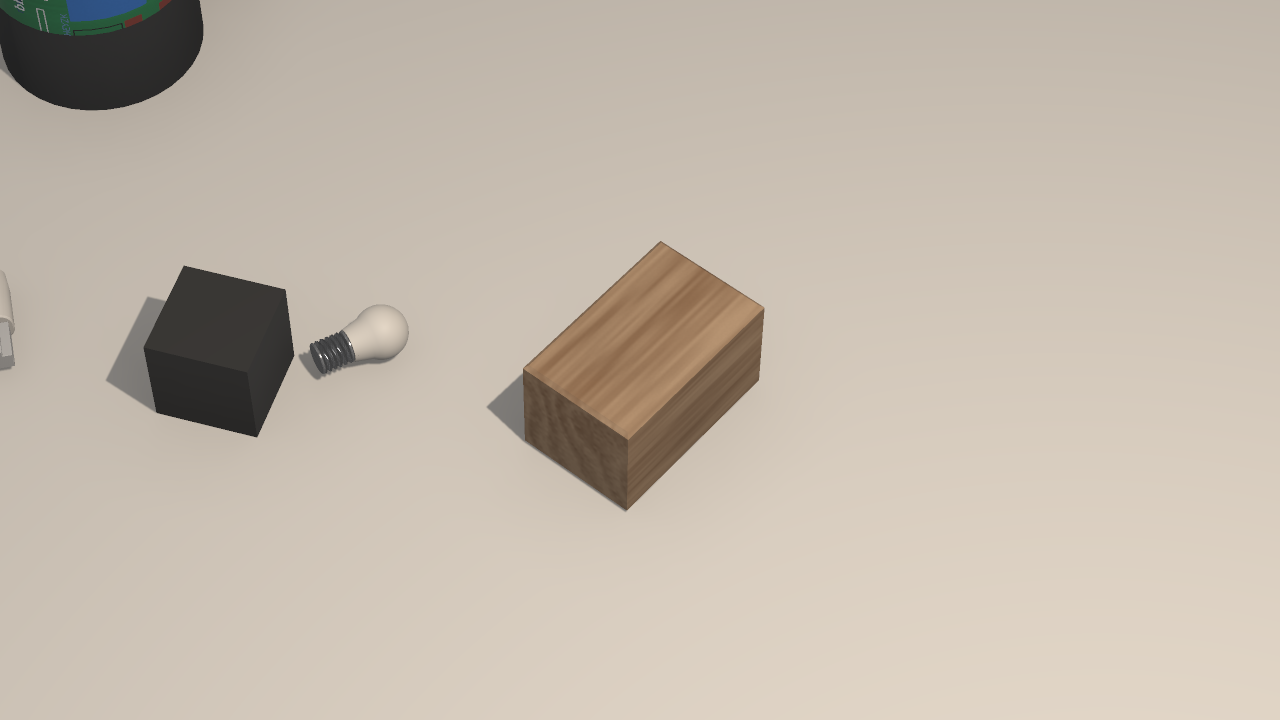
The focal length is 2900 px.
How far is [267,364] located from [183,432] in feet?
0.127

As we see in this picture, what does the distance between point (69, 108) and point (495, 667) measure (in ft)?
0.958

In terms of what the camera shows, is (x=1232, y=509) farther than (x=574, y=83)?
No

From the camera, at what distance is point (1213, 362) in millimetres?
1012

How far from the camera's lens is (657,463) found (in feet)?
3.176

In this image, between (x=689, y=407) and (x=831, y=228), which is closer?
(x=689, y=407)

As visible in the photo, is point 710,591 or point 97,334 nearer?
point 710,591

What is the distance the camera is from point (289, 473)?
978mm

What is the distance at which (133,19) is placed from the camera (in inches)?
41.21

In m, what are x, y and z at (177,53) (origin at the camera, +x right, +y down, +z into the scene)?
(-0.172, -0.114, 1.077)

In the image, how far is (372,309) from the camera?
99.8cm

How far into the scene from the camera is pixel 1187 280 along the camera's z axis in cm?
103.4

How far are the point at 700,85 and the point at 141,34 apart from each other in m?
0.207

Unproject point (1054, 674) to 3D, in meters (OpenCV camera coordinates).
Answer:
(0.133, 0.101, 0.934)

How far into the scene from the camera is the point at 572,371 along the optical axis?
3.121 feet

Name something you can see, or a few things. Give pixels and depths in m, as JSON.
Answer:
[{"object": "block", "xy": [642, 374], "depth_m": 0.951}]

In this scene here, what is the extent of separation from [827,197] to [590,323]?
0.439ft

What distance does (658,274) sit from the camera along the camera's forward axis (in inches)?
38.46
